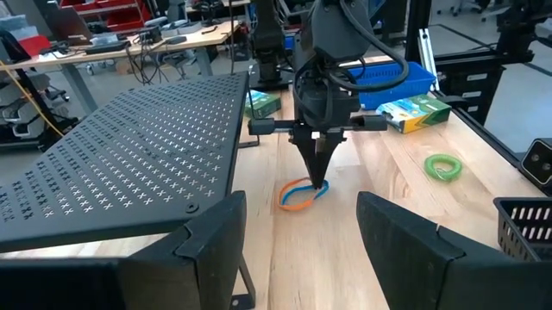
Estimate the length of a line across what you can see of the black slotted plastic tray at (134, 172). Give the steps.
True size ≈ 21.3 cm
Edge pixels: (17, 178), (236, 147)
Size in pixels = sqrt((236 - 17)^2 + (178 - 147)^2) = 221 px
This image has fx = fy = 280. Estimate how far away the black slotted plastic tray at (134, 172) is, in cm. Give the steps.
Depth = focal length * true size / size in pixels = 280 * 21.3 / 221 = 27.0 cm
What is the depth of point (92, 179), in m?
0.247
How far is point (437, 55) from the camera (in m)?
0.706
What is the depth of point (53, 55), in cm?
201.9
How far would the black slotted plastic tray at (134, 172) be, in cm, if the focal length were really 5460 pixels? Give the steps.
Depth = focal length * true size / size in pixels = 5460 * 21.3 / 221 = 526.2 cm
